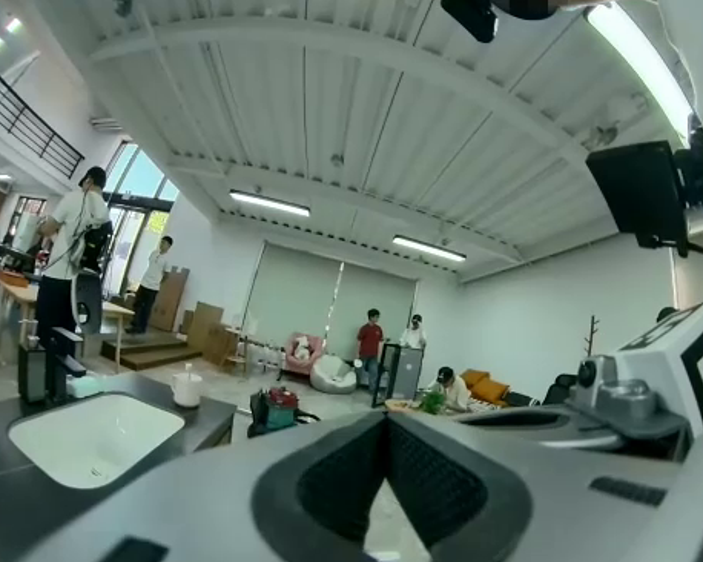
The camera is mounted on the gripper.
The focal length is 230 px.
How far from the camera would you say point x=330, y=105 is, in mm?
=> ~1714 mm.
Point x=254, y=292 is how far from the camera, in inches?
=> ~154.4 in.
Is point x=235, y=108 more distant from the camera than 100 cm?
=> Yes.
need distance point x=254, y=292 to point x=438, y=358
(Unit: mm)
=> ~3503 mm.
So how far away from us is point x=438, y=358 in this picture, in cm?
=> ~390.1 cm.
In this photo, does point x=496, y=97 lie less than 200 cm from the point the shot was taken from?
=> Yes.
